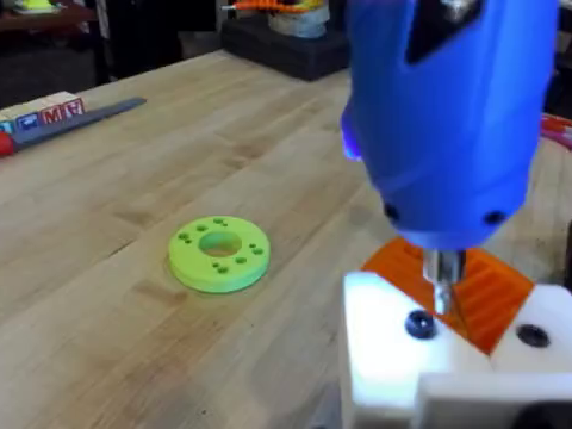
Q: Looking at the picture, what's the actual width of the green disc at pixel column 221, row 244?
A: 3.4 inches
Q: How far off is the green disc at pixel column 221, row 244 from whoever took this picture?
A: 16.1 inches
